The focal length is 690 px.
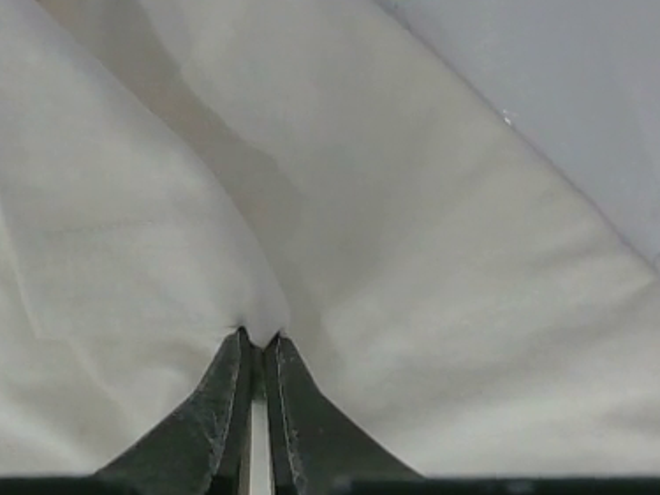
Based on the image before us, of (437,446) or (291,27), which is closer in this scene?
(291,27)

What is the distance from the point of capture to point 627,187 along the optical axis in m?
0.155

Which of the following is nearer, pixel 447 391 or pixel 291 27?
pixel 291 27

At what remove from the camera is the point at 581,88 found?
14.9cm

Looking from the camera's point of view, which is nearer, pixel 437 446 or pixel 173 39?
pixel 173 39

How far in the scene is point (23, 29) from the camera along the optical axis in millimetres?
146

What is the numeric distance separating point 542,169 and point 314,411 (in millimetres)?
84

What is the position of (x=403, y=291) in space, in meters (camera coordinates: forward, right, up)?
(0.168, 0.018, -0.011)

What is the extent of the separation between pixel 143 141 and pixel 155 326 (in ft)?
0.144

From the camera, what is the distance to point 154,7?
0.151 m

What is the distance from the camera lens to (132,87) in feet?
0.509

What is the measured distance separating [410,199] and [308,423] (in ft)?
0.255

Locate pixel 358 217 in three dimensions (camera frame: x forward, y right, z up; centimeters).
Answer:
(16.3, 0.6, 0.7)

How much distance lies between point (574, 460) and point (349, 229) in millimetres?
79

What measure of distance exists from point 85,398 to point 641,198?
143 mm

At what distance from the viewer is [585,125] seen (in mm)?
152

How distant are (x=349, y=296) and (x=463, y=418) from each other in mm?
43

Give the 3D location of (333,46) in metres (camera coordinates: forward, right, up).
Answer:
(0.151, 0.001, 0.044)

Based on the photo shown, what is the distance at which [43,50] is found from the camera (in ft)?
0.480

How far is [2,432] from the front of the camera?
186mm

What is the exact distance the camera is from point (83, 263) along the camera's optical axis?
0.522ft
